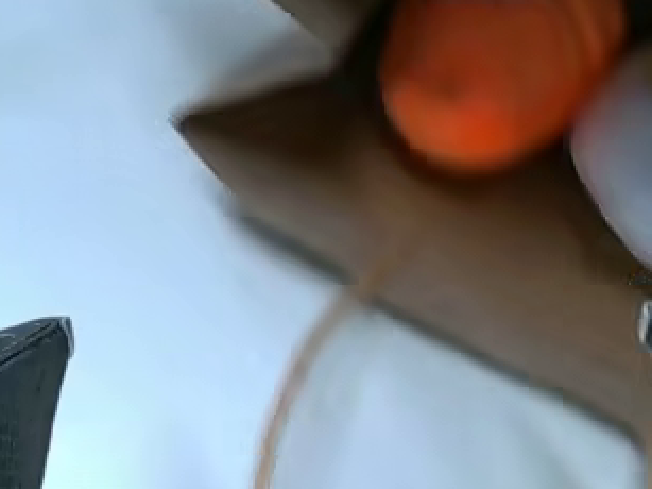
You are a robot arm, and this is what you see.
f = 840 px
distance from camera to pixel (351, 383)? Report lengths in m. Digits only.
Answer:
0.198
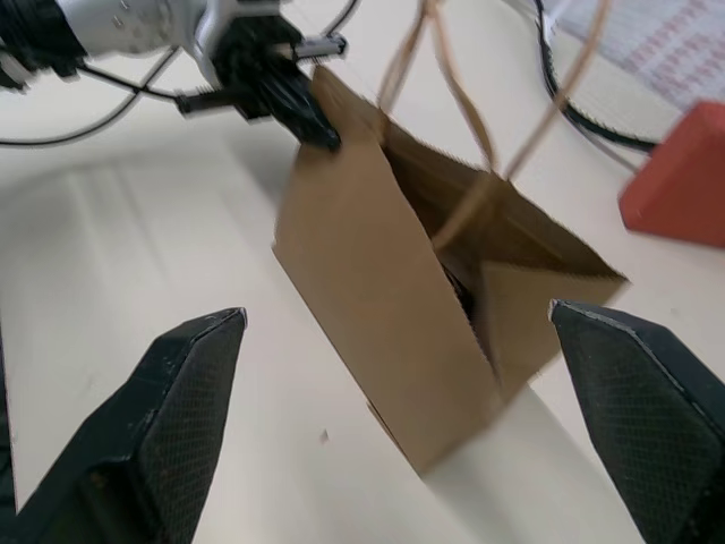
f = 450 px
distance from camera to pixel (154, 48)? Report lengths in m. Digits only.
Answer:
0.291
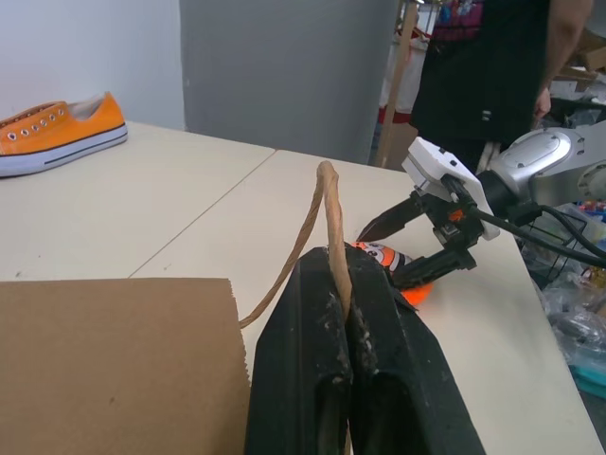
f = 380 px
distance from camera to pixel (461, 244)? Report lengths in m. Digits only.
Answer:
0.306
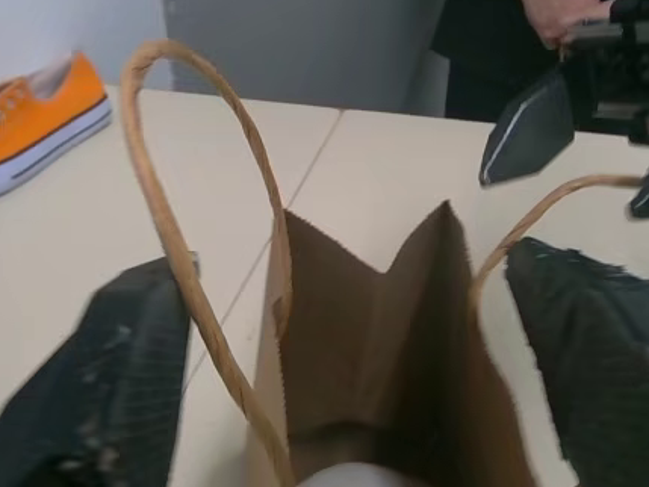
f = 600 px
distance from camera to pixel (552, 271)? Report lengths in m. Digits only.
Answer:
0.089
